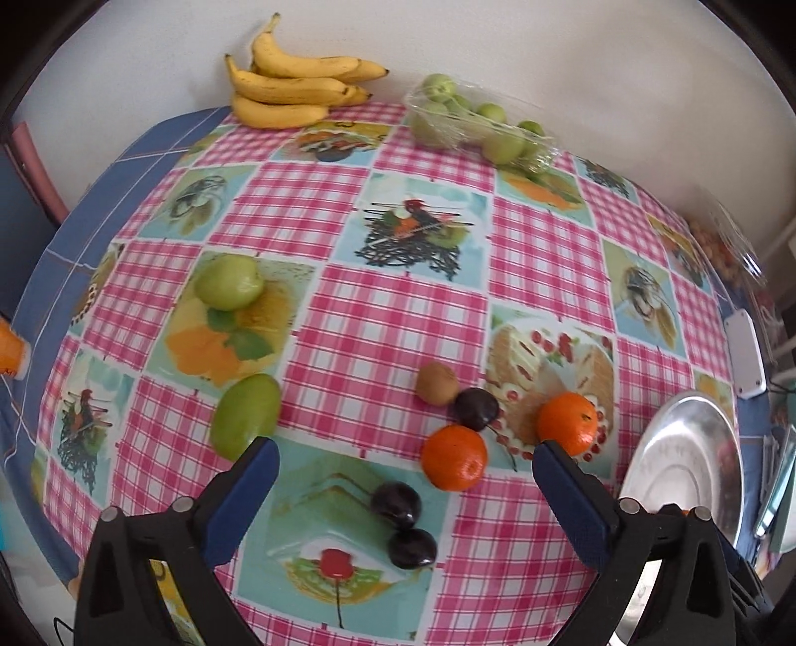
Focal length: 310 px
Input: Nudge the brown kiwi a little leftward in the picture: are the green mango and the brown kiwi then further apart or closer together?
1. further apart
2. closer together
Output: 2
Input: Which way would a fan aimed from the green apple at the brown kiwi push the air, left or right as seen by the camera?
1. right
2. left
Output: 1
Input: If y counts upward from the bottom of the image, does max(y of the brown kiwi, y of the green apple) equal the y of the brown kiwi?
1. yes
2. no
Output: 2
